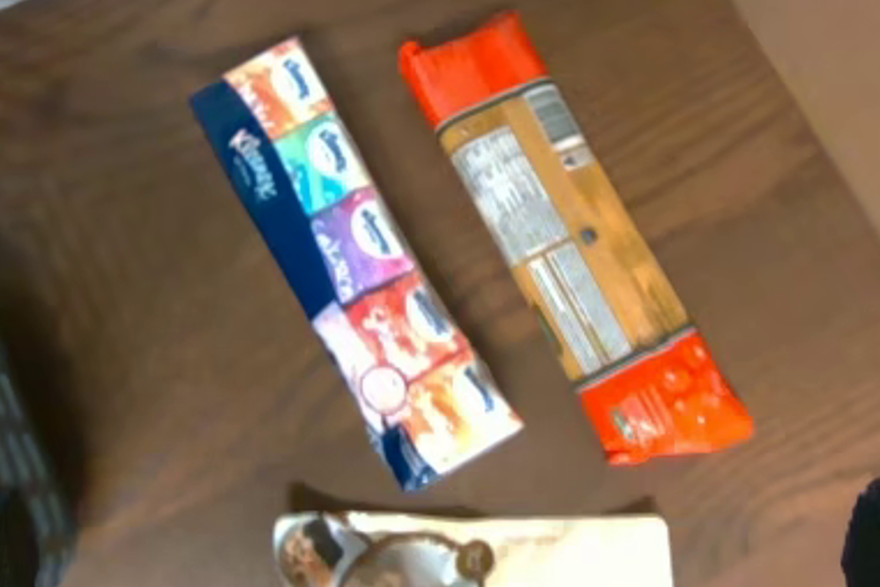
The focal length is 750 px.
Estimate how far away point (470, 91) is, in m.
0.47
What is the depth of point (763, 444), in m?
0.47
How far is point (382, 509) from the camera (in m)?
0.45
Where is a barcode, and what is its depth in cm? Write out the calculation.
Position in the image: (553, 114)
Edge pixels: (539, 89), (566, 138)
Apparent span = √((566 − 539)² + (138 − 89)²) = 56 px
Physical span ≈ 3.6 cm
Distance from the camera = focal length × physical span / apparent span = 750 × 3.6 / 56 = 48.2 cm
